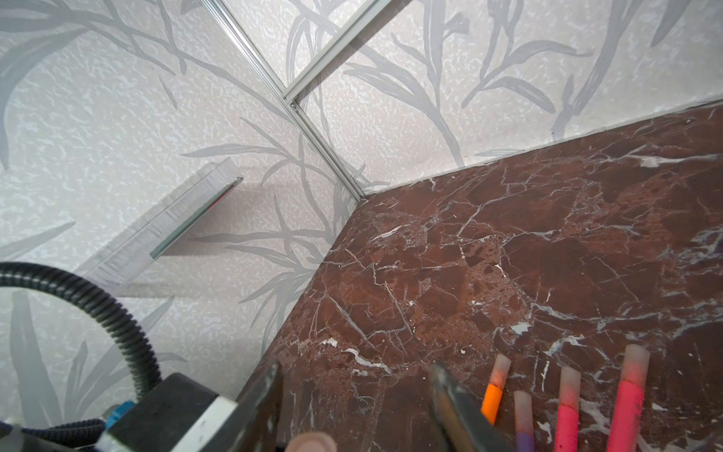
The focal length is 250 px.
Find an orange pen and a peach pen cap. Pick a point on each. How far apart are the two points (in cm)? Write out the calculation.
Orange pen: at (493, 396), depth ≈ 28.6 cm
Peach pen cap: at (636, 361), depth ≈ 23.5 cm
Gap in the image plane ≈ 12.1 cm
Depth gap = 28.6 − 23.5 = 5.1 cm
Total distance = √(gap in the image plane² + depth gap²) = √(12.1² + 5.1²) = 13.1 cm
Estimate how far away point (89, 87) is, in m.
0.53
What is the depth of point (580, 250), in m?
0.34
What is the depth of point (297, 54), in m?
0.68
